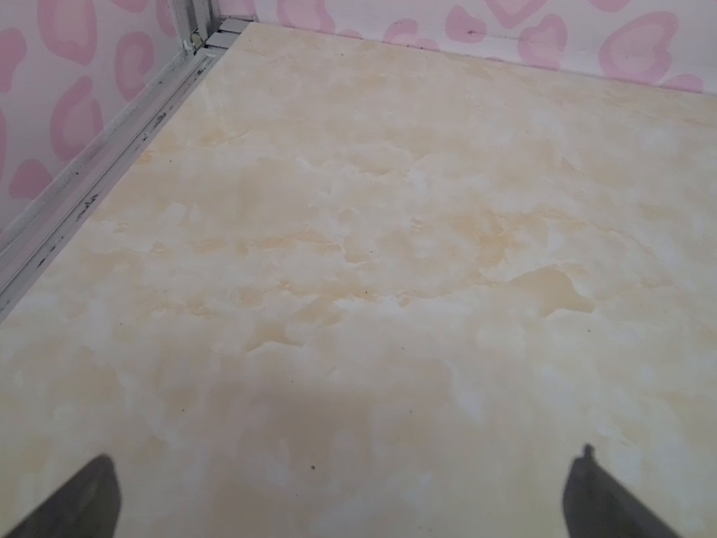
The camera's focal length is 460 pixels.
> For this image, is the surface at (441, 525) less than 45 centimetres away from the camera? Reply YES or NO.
YES
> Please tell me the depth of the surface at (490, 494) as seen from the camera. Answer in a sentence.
From the lens, the surface at (490, 494) is about 19 centimetres away.
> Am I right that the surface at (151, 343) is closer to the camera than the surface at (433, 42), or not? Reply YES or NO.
YES
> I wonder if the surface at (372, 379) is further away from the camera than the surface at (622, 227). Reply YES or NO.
NO
